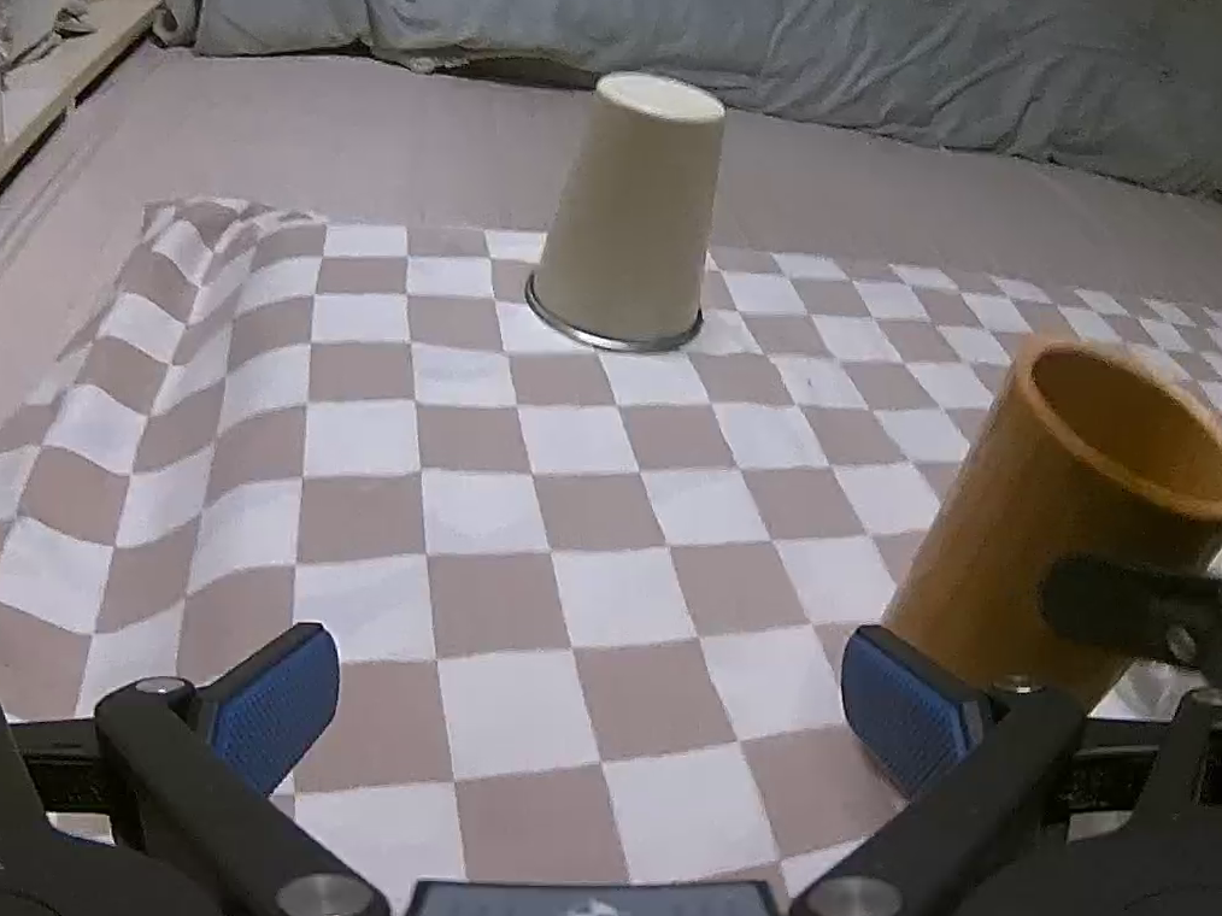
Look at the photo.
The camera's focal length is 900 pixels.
Suppose a half-photo thumbnail must exclude the brown cup at pixel column 1063, row 526. Which half, left or right, should it show?
Answer:
Left.
From the camera's perspective, is 'to the left of the beige cup at pixel column 635, row 218' a wrong description of where the brown cup at pixel column 1063, row 526 is?
Answer:
Yes.
Suppose both were swapped for identical balls at the same spots. Which ball would appear tinier, the brown cup at pixel column 1063, row 526 or the beige cup at pixel column 635, row 218?
Answer:
The beige cup.
